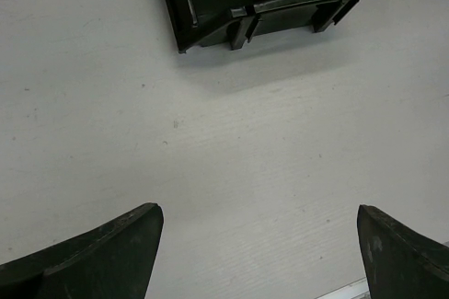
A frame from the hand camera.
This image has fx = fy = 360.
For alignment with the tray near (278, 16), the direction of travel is right.
